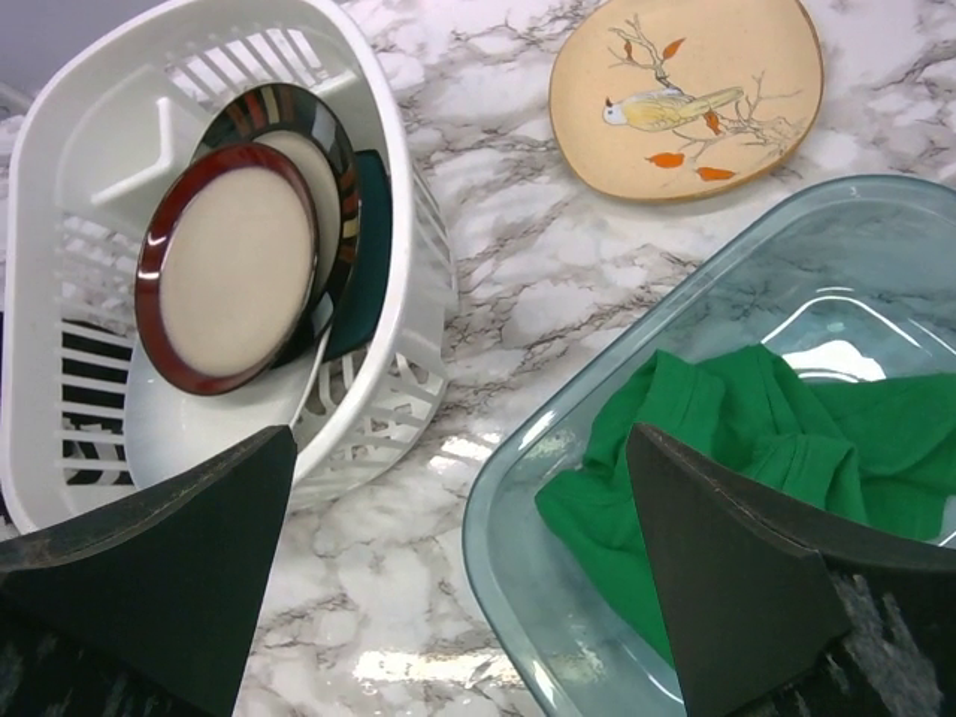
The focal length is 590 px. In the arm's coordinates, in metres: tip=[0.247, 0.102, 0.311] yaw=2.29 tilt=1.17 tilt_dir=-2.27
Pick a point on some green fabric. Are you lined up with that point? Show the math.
Green fabric: at (768, 426)
Where the gripper would land if it went straight down: (604, 491)
Gap right in the image ≈ 0.099 m
Gap up in the image ≈ 0.033 m
Image right, in the arm's axes = (cos(yaw), sin(yaw)) = (cos(2.29), sin(2.29)) = (-0.659, 0.752)
Image up, in the arm's axes = (-sin(yaw), cos(yaw)) = (-0.752, -0.659)
Move = gap right * image right + gap up * image up = 0.099 * (-0.659, 0.752) + 0.033 * (-0.752, -0.659) = (-0.090, 0.053) m
New position = tip + move = (0.247, 0.102) + (-0.090, 0.053) = (0.157, 0.155) m
Length of the move = sqrt((-0.090)^2 + 0.053^2) = 0.104 m
Lined up (within 0.02 m)? 0.104 >= 0.02, so no
